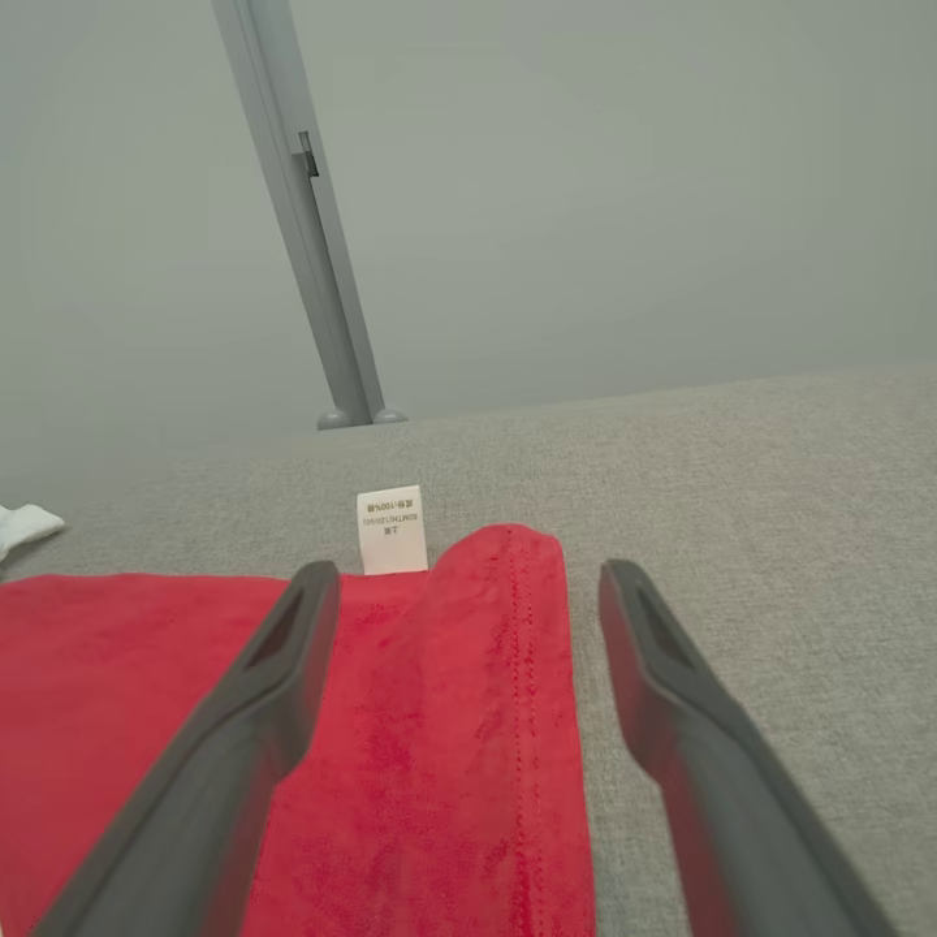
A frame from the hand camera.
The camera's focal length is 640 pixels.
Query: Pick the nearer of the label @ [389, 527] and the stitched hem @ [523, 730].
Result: I'd say the stitched hem.
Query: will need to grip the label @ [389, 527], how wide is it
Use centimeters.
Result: Probably around 2.5 centimeters.
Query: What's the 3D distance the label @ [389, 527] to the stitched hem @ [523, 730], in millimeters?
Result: It comes to 96 millimeters.
